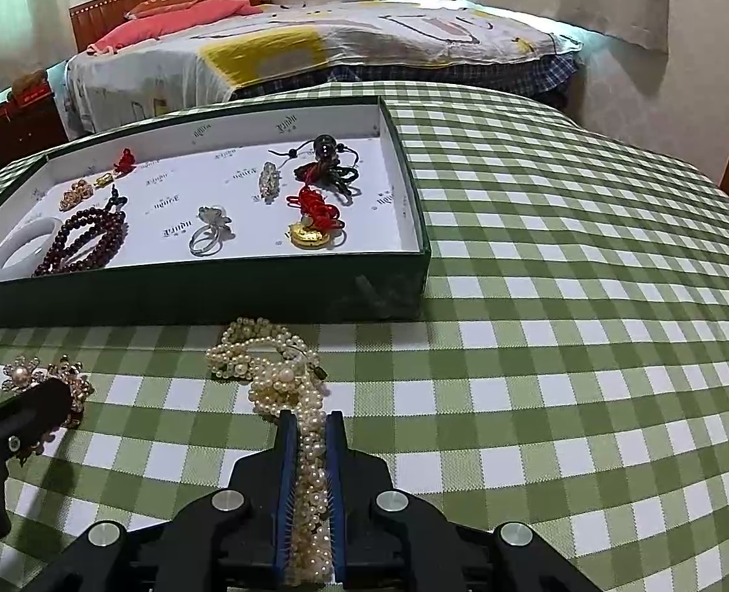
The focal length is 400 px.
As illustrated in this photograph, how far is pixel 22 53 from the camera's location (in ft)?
4.270

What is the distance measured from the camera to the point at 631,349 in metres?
0.155

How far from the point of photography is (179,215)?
23.1 centimetres

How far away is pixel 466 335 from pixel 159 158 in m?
0.300

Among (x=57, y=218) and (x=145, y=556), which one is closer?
(x=145, y=556)

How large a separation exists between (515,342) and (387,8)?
1560mm

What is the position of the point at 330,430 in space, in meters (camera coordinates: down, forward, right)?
(0.036, 0.104, -0.009)

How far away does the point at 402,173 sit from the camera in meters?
0.205

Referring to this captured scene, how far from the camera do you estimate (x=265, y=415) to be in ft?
0.433

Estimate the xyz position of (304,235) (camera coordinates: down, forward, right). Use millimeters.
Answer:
(-31, 199, -30)

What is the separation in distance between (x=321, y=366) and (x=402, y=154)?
0.404 feet

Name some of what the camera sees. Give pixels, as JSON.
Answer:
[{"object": "pearl necklace", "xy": [276, 371]}]

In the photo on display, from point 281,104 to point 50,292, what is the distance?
0.748 ft

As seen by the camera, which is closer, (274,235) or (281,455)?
(281,455)

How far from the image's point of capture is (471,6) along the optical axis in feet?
4.516

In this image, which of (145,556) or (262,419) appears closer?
(145,556)

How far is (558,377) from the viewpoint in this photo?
0.476 ft

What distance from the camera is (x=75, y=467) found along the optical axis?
0.362 feet
